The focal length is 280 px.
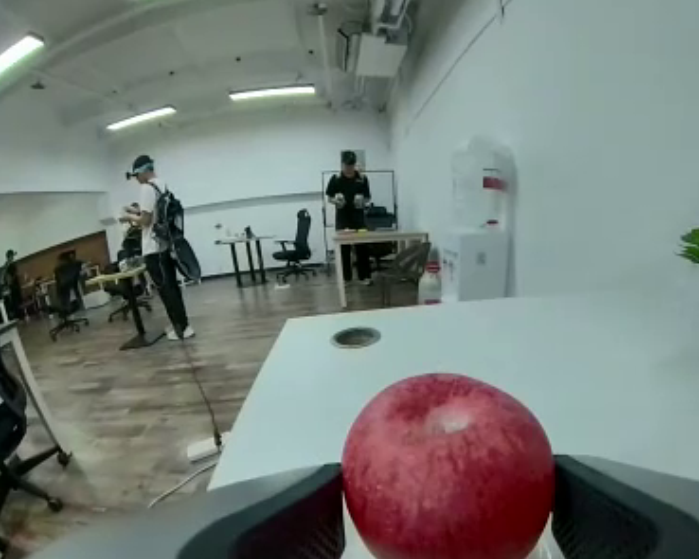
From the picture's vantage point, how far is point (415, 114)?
11.137ft

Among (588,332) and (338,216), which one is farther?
(338,216)

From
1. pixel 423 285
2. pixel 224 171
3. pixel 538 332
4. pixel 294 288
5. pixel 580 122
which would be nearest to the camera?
pixel 538 332

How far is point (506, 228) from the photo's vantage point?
1.395 m

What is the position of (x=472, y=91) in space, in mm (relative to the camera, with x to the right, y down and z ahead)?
(767, -1362, 1747)

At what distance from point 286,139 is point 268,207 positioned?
136.6 cm

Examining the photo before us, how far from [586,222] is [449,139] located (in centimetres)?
174.8

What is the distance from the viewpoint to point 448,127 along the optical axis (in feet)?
7.465

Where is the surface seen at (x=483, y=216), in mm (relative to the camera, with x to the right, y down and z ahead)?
(689, -354, 1397)

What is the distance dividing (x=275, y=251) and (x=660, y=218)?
591.6 cm

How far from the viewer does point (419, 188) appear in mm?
3423

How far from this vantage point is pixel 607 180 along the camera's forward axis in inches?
27.75

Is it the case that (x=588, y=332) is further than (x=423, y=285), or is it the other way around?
(x=423, y=285)

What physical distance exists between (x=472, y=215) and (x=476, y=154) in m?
0.315

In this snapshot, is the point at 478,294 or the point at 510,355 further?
the point at 478,294

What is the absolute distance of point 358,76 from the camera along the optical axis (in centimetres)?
450.1

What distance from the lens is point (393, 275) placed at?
116.88 inches

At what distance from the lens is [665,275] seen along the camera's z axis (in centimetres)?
48.3

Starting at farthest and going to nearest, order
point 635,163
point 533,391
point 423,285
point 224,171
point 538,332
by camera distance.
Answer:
point 224,171 > point 423,285 > point 635,163 > point 538,332 > point 533,391

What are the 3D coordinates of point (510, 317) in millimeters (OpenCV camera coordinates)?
(256, 57, 405)

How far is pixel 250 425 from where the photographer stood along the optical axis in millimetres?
246

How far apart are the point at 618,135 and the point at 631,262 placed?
1.443 ft

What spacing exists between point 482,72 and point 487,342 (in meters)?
2.025
